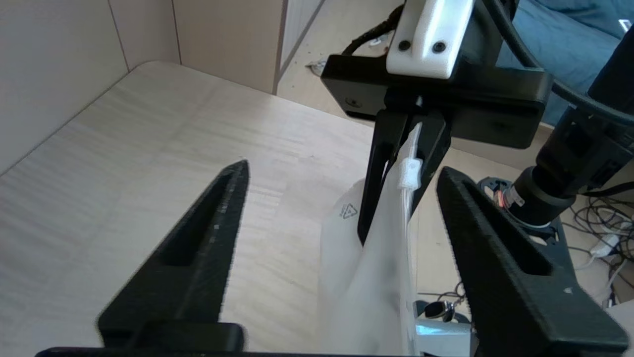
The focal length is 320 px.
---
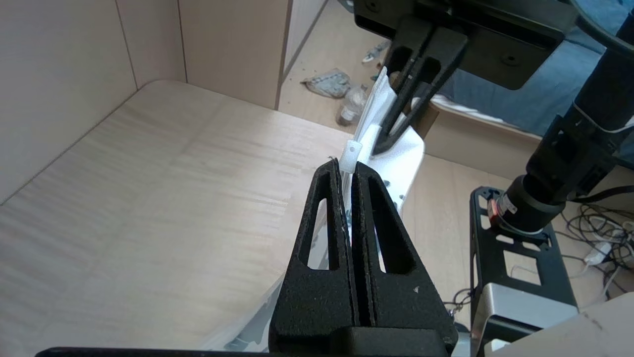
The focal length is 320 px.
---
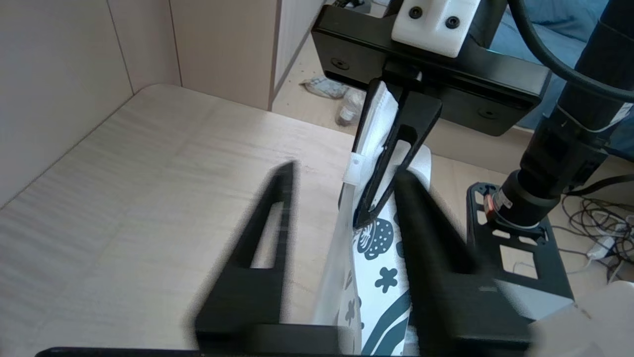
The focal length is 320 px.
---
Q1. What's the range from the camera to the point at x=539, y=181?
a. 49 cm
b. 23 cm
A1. a

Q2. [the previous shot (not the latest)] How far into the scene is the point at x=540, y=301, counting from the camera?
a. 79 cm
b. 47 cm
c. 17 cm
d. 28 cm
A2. b

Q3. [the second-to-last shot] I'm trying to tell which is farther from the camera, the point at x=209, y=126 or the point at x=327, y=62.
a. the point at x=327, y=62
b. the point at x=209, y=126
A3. a

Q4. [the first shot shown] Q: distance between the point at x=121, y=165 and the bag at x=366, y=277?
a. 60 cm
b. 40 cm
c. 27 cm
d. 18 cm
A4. c

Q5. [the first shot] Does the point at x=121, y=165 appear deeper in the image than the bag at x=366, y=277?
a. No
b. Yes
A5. b

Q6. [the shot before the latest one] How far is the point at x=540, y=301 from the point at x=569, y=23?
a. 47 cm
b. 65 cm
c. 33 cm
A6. a

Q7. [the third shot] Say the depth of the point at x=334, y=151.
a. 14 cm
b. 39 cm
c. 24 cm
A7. b

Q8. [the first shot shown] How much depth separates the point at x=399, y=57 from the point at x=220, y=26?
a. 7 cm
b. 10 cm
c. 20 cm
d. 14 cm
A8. c

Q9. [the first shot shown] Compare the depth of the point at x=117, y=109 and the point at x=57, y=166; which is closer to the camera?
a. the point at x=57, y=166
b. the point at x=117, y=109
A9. a

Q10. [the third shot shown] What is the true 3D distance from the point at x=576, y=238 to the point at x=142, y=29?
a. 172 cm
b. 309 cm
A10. a

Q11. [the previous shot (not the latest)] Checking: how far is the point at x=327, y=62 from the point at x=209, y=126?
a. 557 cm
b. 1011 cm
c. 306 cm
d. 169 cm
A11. d

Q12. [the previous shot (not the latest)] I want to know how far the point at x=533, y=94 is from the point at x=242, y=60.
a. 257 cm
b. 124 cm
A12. b

